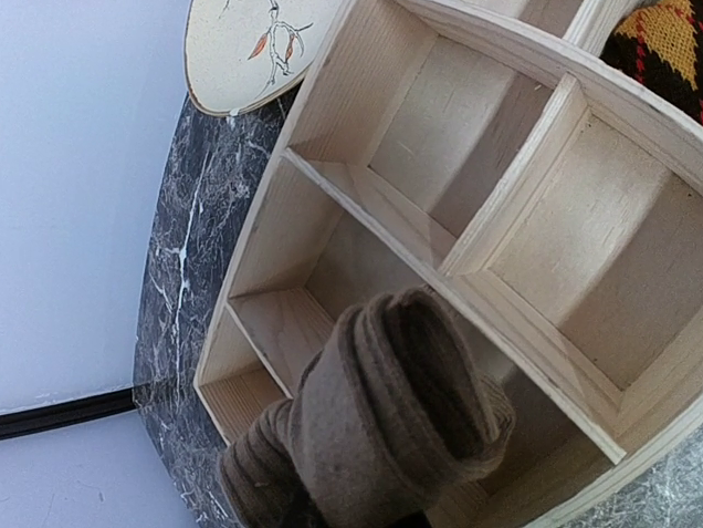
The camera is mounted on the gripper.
1. What is the depth value of the spot at (277, 369)? Answer in m.
0.155 m
2. Can you tell how far the spot at (641, 79) is from the camera? Answer in m.
0.068 m
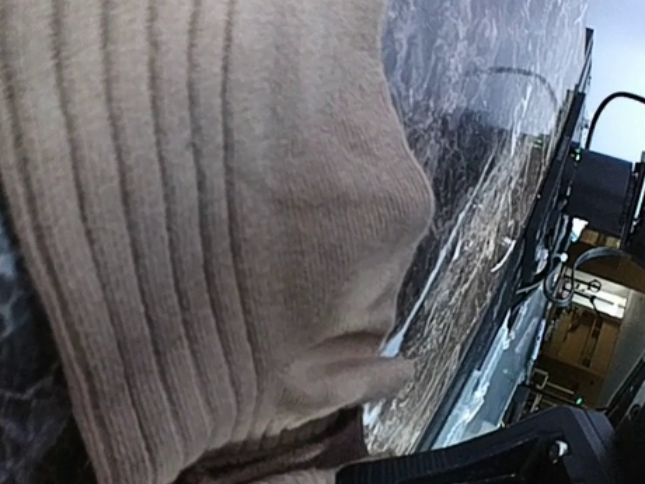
3. What is the depth value of the spot at (191, 133)? Answer in m.
0.066 m
4. Can you tell how far the spot at (425, 208) is from the camera? Answer in m.
0.114 m
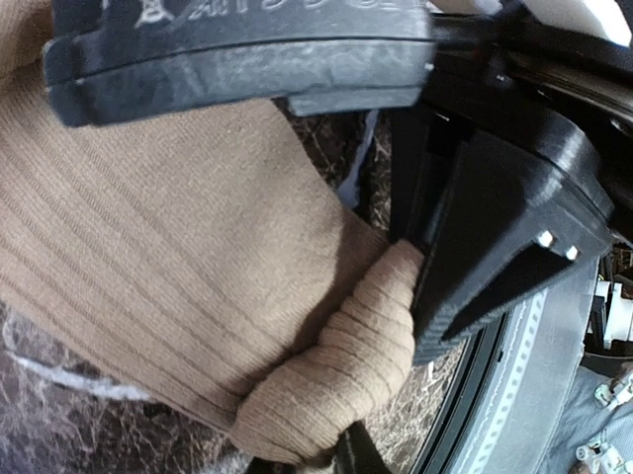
5. What is the depth value of the spot at (566, 182)? Answer in m.
0.049 m
6. Can you tell how far the spot at (171, 156) is from the camera? Answer in m.
0.073 m
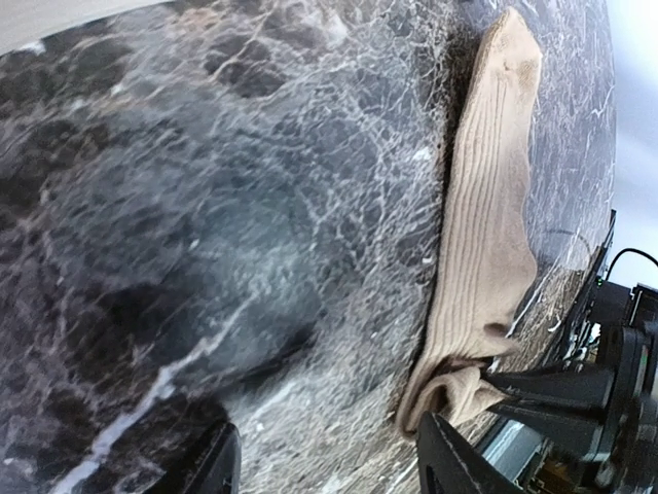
7. What is the depth value of the spot at (348, 46)? Answer in m.
0.087 m
8. Can you tell how far the spot at (213, 409) is from the camera? Answer in m.
0.090 m
